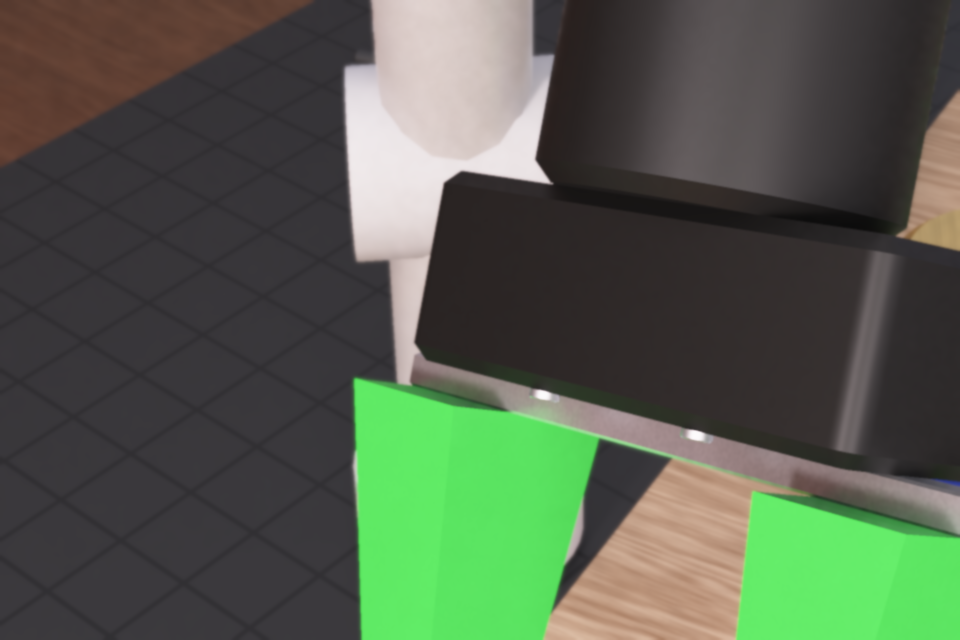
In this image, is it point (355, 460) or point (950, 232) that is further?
point (355, 460)

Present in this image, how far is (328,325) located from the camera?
0.789 metres

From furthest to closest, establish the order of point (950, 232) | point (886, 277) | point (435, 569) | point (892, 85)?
point (950, 232) > point (435, 569) > point (892, 85) > point (886, 277)

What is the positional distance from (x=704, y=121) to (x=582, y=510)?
0.391m

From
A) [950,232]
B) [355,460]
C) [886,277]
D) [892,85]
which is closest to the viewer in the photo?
[886,277]

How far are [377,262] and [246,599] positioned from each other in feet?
0.614

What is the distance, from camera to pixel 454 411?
34.9 cm

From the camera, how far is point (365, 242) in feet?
1.945

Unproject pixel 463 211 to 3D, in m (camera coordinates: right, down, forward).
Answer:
(-0.003, -0.018, 0.352)

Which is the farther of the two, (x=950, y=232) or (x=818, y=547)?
(x=950, y=232)

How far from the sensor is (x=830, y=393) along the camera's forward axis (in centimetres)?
29.0

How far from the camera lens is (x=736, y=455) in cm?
31.8

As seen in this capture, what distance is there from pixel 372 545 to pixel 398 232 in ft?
0.769

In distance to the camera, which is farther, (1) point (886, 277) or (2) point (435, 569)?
(2) point (435, 569)

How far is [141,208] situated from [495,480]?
1.712 ft

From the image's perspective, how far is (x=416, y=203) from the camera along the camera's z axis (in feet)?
1.917

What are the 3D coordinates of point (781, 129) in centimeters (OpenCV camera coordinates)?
(4.4, -2.8, 30.4)

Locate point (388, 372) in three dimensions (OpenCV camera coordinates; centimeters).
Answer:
(-3.3, 1.9, 76.5)

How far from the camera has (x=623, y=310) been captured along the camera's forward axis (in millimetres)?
322

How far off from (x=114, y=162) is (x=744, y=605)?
2.042 ft

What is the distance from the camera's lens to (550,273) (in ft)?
1.098

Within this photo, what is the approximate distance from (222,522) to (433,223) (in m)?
0.166

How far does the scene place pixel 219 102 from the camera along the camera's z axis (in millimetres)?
919
